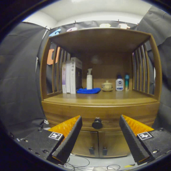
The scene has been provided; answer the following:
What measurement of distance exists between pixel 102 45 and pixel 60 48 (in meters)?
0.29

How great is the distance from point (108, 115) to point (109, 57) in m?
0.53

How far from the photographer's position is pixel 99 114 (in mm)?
262

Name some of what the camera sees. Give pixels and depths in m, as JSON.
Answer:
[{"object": "cabinet", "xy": [100, 114], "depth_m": 0.261}, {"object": "white pump bottle", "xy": [89, 79], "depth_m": 0.582}]

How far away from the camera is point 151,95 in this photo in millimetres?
261

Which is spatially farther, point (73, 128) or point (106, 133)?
point (106, 133)

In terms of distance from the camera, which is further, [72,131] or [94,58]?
[94,58]

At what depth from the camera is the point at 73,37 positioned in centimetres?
35.1

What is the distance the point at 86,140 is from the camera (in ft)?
0.93

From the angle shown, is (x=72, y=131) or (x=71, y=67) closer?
(x=72, y=131)

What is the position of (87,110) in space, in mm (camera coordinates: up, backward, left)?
(-104, -272, -5)

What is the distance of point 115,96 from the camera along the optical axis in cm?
37.1

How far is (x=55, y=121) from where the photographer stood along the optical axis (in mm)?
317

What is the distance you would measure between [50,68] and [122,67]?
0.95m

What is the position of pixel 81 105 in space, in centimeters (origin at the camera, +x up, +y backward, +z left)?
(-8.7, -28.2, 1.5)

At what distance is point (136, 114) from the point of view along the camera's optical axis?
0.23m

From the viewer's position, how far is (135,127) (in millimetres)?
79

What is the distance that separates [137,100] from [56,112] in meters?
0.36
